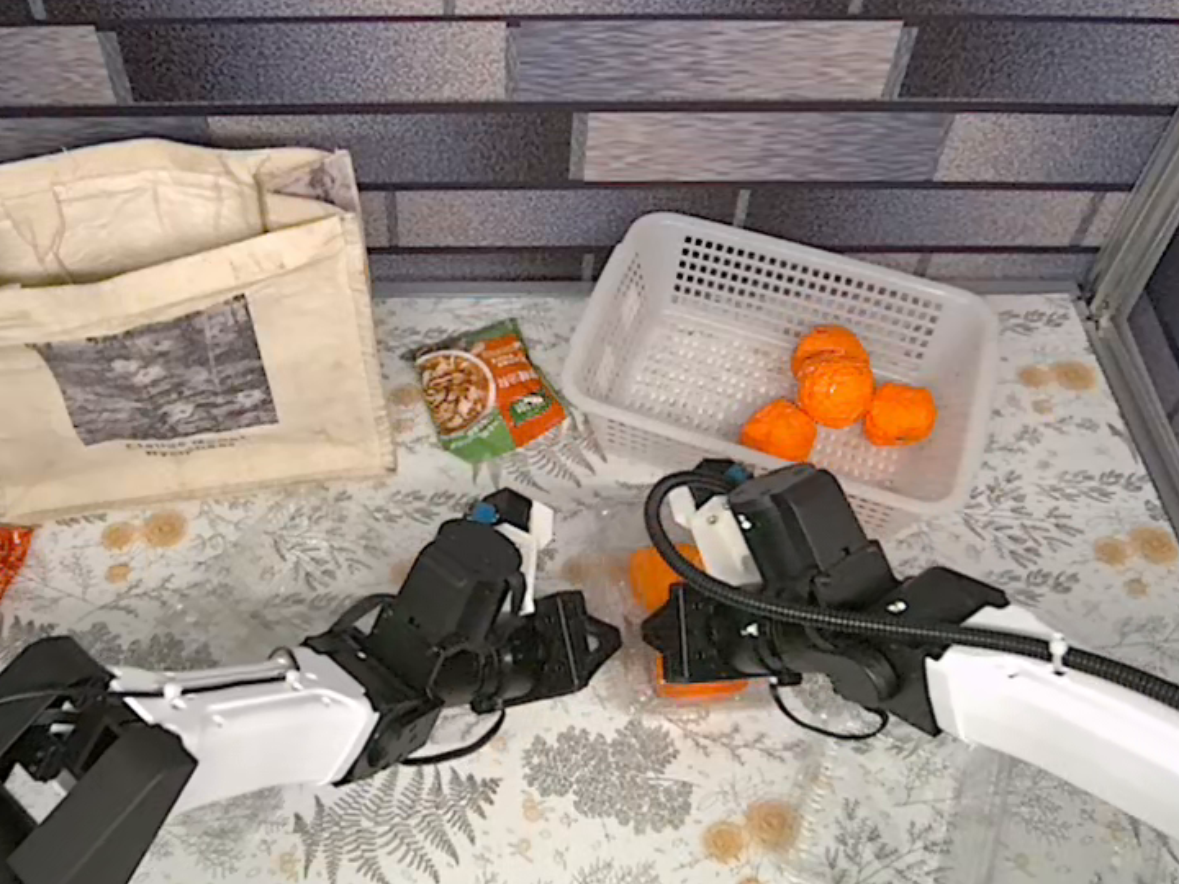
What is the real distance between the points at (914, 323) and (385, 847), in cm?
67.3
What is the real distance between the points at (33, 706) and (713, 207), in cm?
89.5
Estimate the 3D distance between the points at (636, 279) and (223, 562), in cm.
47.0
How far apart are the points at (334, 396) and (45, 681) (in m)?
0.530
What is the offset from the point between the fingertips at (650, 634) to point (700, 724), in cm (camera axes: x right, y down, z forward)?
4.8, 8.4, 6.4
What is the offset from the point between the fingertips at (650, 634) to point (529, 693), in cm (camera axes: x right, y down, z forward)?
-9.2, 2.7, -6.7
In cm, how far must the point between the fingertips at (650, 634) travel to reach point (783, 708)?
13.6
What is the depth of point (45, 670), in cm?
50.9
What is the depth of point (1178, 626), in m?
0.990
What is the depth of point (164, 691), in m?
0.539
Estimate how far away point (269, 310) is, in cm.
92.8
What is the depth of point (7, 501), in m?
1.064
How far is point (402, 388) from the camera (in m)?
1.161
